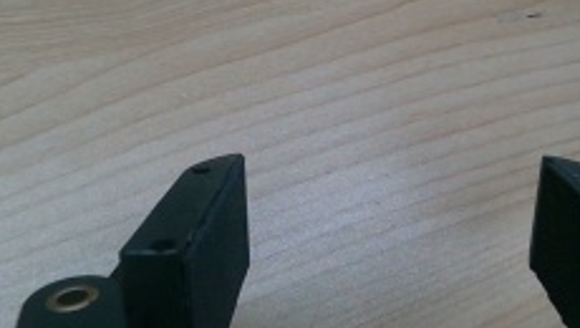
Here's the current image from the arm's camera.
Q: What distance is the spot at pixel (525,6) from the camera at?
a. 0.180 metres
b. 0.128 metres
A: a. 0.180 metres
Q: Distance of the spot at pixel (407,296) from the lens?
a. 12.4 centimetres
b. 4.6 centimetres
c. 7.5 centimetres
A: a. 12.4 centimetres
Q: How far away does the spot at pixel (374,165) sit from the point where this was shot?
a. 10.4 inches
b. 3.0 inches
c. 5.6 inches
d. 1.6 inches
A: c. 5.6 inches
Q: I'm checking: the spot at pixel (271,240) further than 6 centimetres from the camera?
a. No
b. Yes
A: b. Yes
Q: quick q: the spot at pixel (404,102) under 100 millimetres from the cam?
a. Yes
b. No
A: b. No
